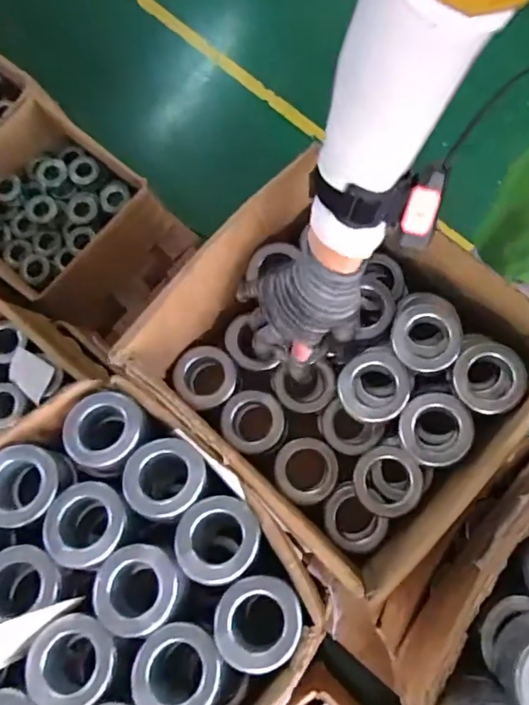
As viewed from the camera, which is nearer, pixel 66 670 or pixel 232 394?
pixel 66 670

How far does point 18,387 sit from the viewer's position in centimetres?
87.7

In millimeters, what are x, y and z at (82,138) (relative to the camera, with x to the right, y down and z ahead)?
(-363, -439, 1132)

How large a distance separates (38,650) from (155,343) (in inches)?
11.32

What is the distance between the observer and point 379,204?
0.395 meters

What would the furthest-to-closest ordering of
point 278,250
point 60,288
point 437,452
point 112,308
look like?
point 112,308 > point 60,288 > point 278,250 > point 437,452

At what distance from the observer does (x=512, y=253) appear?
69.7cm

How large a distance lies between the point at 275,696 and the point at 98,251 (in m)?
0.872

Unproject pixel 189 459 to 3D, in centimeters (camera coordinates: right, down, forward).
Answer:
(-6.4, 9.6, 48.7)

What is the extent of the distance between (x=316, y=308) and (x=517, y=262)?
0.386 metres

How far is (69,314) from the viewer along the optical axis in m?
1.133

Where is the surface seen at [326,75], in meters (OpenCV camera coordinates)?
(0.253, -1.092, 2.048)

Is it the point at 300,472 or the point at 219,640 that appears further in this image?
the point at 300,472

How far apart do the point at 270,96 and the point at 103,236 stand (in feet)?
2.090

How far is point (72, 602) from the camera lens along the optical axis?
46.0cm

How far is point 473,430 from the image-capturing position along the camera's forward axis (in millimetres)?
478

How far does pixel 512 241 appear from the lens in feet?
2.235

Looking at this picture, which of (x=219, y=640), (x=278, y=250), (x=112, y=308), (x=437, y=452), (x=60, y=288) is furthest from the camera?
(x=112, y=308)

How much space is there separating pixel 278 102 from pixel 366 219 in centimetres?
111.5

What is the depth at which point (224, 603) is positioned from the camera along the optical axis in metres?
0.447

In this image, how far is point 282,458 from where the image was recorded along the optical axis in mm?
567

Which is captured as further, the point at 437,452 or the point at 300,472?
the point at 300,472

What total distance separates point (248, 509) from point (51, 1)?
60.09 inches
